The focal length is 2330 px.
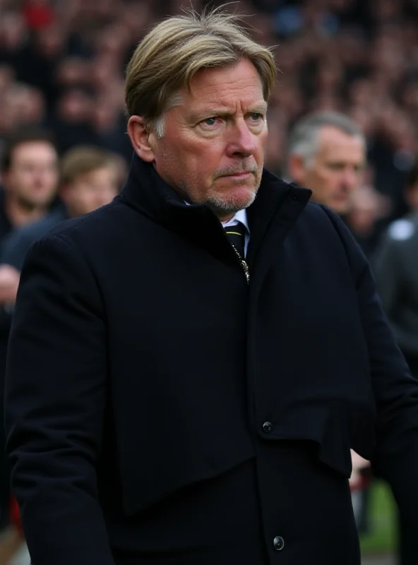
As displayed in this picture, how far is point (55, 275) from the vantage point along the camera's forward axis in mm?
4605

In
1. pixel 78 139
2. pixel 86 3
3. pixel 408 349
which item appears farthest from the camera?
pixel 86 3

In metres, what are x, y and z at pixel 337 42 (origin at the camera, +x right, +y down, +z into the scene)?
(1.53, -2.85, 27.67)

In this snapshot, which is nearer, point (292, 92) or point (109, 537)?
point (109, 537)

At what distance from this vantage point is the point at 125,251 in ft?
15.6

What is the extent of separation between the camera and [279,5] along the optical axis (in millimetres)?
29297

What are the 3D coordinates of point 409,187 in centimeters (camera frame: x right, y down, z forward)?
(112, -53, 1302)

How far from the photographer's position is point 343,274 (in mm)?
5094

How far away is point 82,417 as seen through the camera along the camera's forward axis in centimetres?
450

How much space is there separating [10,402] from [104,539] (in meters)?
0.38

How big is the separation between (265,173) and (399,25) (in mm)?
25390

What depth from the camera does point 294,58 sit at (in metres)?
26.1

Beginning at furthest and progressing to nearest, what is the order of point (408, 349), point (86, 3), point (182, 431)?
1. point (86, 3)
2. point (408, 349)
3. point (182, 431)

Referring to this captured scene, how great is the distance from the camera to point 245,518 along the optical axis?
461cm

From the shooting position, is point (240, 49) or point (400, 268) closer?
point (240, 49)

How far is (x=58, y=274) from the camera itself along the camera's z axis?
4.60 m

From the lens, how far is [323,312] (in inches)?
193

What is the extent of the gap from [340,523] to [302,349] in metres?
0.37

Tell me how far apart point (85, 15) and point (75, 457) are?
1944 centimetres

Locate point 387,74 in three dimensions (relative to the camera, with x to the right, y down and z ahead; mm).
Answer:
(2109, -2460, 27609)

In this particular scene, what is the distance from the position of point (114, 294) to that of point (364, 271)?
83 cm

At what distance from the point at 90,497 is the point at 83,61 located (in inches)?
669

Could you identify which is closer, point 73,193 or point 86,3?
point 73,193
